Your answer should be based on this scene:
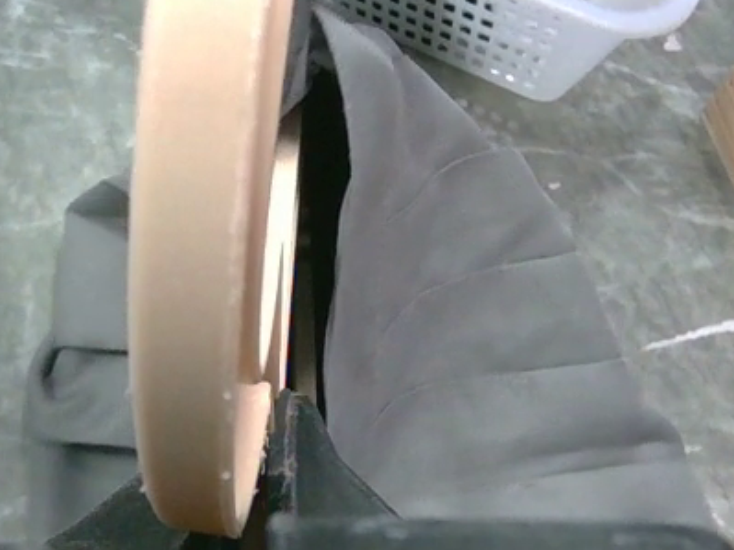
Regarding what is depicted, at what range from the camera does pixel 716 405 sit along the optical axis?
0.400m

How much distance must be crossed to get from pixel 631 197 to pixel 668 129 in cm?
5.5

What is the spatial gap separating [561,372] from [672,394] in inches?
3.24

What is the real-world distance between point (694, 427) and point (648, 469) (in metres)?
0.072

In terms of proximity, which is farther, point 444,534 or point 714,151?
point 714,151

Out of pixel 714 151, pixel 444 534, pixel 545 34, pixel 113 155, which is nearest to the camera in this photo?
pixel 444 534

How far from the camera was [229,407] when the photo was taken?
6.5 cm

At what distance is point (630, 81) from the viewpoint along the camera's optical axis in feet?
1.609

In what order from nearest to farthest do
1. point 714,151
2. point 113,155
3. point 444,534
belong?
point 444,534, point 113,155, point 714,151

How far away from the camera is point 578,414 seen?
34.2 cm

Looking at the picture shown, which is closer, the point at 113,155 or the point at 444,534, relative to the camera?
the point at 444,534

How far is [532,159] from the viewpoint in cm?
45.7

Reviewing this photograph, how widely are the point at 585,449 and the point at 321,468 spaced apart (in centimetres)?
25.9

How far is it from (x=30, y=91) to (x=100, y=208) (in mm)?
101

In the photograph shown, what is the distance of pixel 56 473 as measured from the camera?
1.149 ft

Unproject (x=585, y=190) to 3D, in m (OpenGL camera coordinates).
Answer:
(0.118, 0.046, -0.451)

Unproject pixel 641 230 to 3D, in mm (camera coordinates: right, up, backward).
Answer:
(145, 23, -442)

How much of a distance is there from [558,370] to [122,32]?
318mm

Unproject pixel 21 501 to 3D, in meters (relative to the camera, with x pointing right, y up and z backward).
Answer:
(-0.156, -0.102, -0.343)

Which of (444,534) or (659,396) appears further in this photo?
(659,396)

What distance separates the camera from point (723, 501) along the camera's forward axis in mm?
379

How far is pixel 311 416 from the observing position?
122mm

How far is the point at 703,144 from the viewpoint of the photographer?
47.4 centimetres
